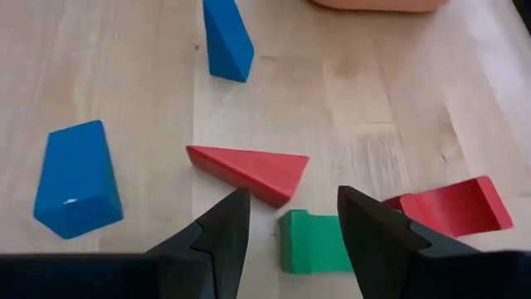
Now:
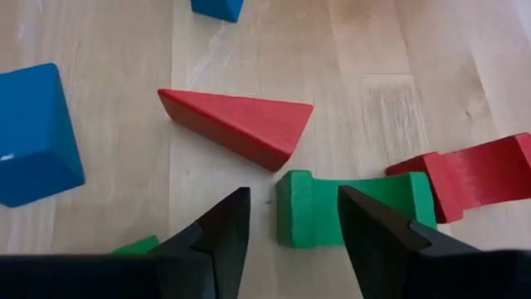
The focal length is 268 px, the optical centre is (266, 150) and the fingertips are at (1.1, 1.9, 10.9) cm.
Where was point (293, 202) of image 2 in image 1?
[293, 235]
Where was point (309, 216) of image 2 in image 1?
[307, 247]
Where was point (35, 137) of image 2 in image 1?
[89, 184]
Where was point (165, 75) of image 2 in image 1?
[188, 128]
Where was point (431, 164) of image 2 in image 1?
[406, 204]
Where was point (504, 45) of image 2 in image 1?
[473, 95]
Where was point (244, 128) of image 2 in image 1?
[254, 176]
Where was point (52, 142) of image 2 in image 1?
[102, 188]
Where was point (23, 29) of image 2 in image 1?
[77, 92]
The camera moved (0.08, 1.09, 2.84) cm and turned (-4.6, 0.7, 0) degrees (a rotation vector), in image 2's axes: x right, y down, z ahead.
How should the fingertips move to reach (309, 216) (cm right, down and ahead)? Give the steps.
In image 1: (307, 247)
Lens distortion: small
Without the rotation = (307, 247) rotated by (4.6, -0.7, 0) degrees = (303, 223)
Disparity in y = 223 - 216 = 7 px, too small to triangulate
Depth ~ 10.4 cm
Right of the camera = (x - centre x) * depth / focal length = (309 - 266) * 10.4 / 268 = 1.7 cm
Down from the camera = (y - centre y) * depth / focal length = (216 - 150) * 10.4 / 268 = 2.6 cm
From the fingertips = (right, down, depth) - fingertips = (1.7, 2.6, 10.4) - (1.1, 1.9, 10.9) = (0.6, 0.7, -0.5) cm
Between the fingers? yes
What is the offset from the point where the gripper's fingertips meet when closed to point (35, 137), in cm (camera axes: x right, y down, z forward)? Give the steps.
In image 1: (89, 184)
Lens distortion: small
Without the rotation = (89, 184) rotated by (4.6, -0.7, 0) degrees = (86, 162)
Disparity in x = 86 - 35 = 51 px
Pixels from centre = 86 - 266 = -180 px
Depth = (focal length * move right - pixels from centre * move ahead) / disparity = (268 * 0.08 - (-180) * 2.84) / 51 = (21.44 - (-511.2)) / 51 = 532.64 / 51 = 10.4 cm
Right of the camera = (x - centre x) * depth / focal length = (35 - 266) * 10.4 / 268 = -9.0 cm
Down from the camera = (y - centre y) * depth / focal length = (137 - 150) * 10.4 / 268 = -0.5 cm
From the fingertips = (right, down, depth) - fingertips = (-9.0, -0.5, 10.4) - (1.1, 1.9, 10.9) = (-10.1, -2.4, -0.5) cm
Between the fingers? no
